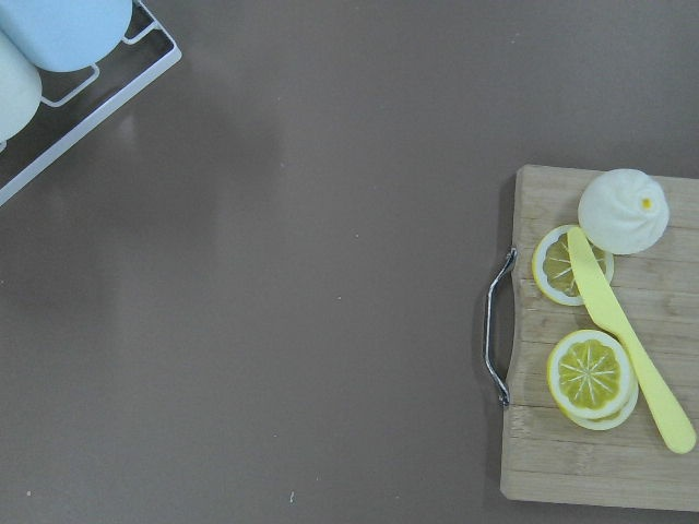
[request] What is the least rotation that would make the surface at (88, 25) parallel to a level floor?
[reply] 79°
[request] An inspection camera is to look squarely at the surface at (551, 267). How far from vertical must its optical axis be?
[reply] 2°
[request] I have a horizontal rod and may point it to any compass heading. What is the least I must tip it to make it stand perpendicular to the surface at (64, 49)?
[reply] 9°
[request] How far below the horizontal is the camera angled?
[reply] 83°
